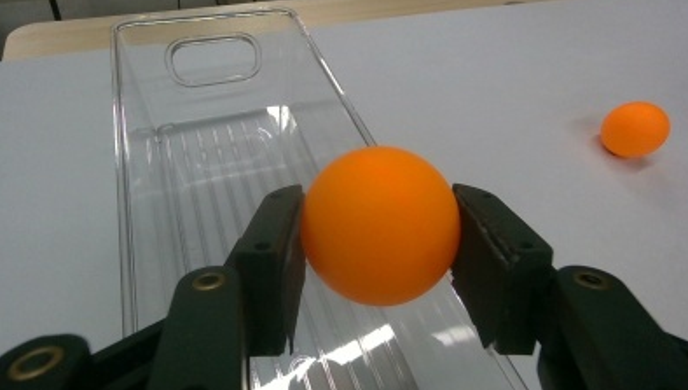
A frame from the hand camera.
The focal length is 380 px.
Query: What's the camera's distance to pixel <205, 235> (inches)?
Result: Somewhere near 8.2 in.
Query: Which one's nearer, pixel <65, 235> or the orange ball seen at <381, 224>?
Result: The orange ball seen at <381, 224> is the nearer one.
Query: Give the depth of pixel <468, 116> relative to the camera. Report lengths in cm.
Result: 29.7 cm or so.
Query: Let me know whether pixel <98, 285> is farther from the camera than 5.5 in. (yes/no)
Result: yes
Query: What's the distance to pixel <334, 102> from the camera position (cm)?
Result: Pixel <334, 102> sits about 18.8 cm away.
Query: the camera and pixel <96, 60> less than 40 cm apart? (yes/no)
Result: yes
